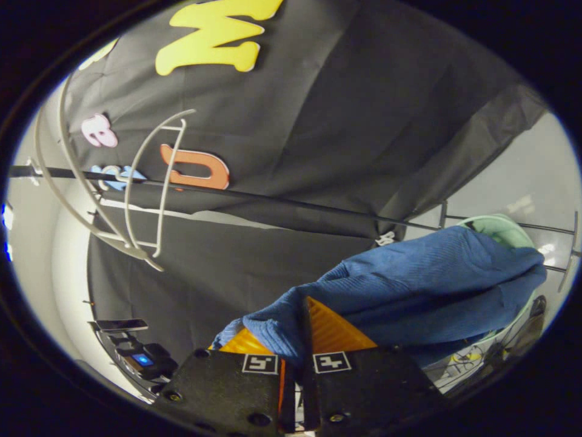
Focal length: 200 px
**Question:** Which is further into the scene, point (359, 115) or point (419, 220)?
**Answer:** Point (419, 220).

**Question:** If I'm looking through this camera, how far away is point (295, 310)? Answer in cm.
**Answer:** 11.6 cm.

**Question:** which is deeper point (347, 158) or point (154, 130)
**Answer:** Point (347, 158).

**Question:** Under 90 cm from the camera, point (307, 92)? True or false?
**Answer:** True.

